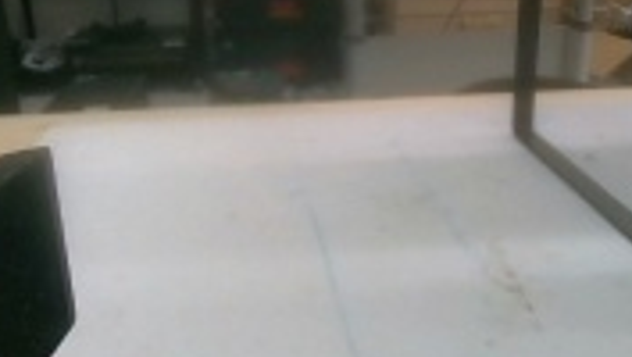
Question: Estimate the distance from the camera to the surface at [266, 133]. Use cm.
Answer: Roughly 41.9 cm.

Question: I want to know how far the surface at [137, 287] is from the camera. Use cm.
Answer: I'd say 27.2 cm.

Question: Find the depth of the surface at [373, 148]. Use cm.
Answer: That's 39.6 cm.

